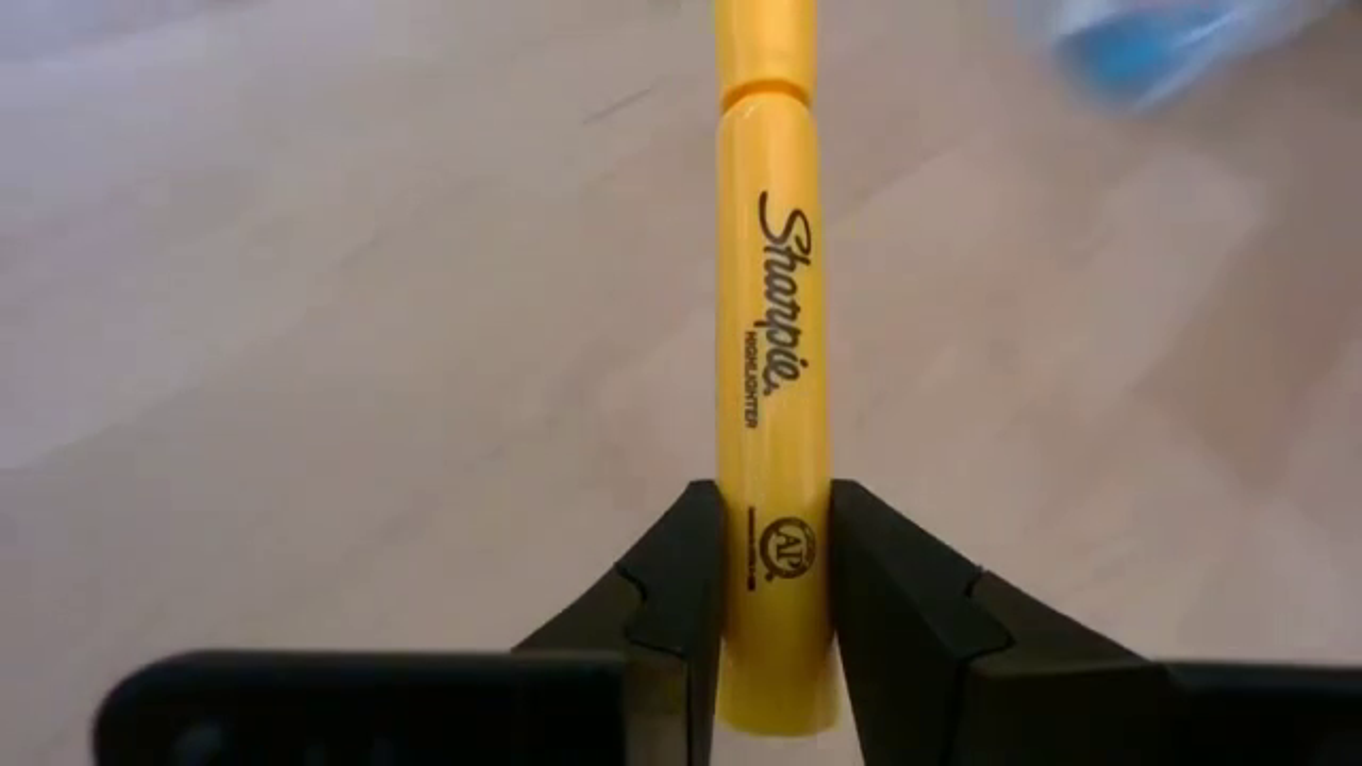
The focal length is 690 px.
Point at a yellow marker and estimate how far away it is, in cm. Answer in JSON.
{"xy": [777, 701], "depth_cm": 8.6}
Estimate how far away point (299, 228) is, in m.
0.16
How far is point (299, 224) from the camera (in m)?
0.16
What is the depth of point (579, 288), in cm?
17.4
